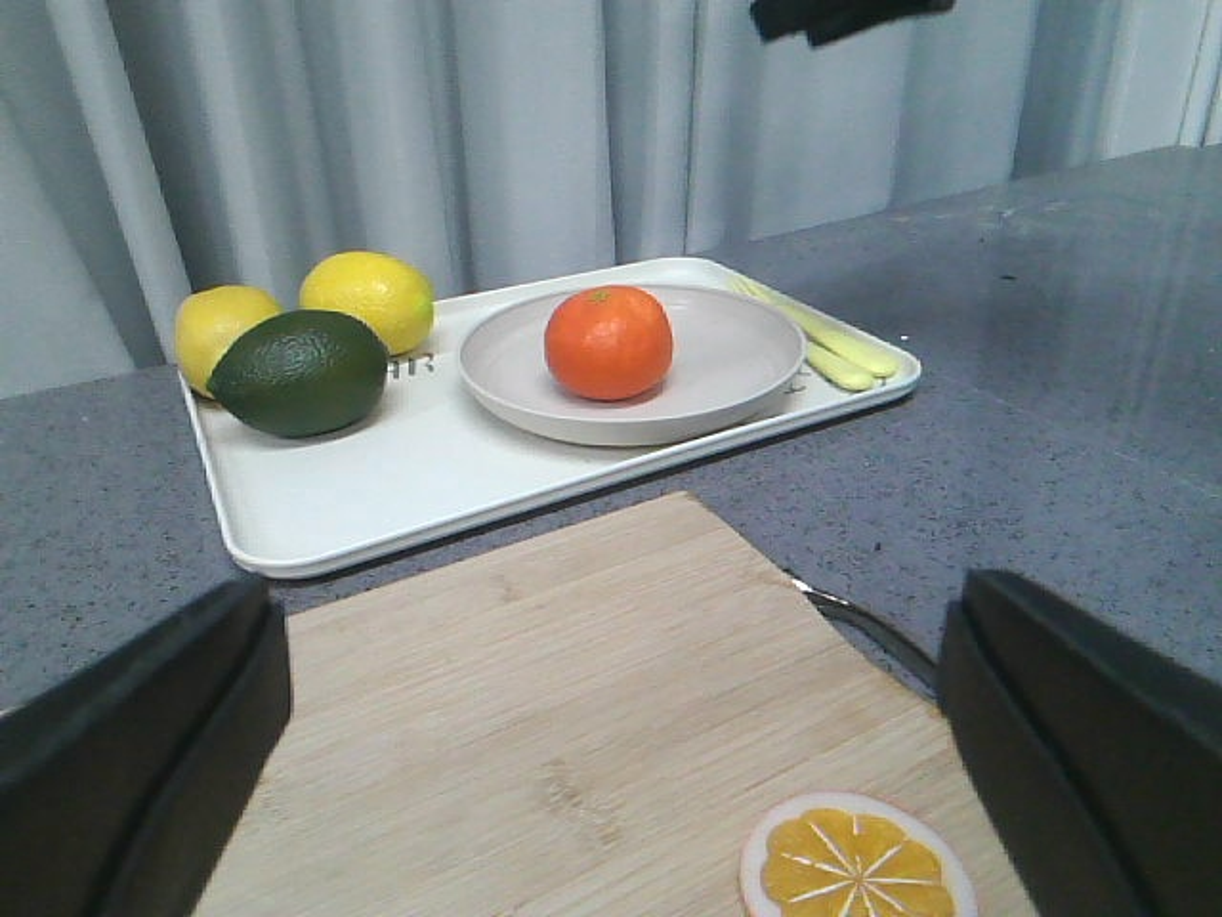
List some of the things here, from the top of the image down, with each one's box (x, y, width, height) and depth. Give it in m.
1. yellow lemon: [300, 250, 133, 105], 0.535 m
2. white tray: [181, 258, 739, 321], 0.458 m
3. orange fruit: [544, 285, 130, 116], 0.482 m
4. yellow lemon: [174, 285, 107, 112], 0.495 m
5. light gray plate: [460, 285, 346, 162], 0.572 m
6. dark green avocado: [208, 309, 180, 128], 0.454 m
7. wooden cutting board: [197, 495, 838, 422], 0.297 m
8. orange fruit: [741, 793, 237, 124], 0.249 m

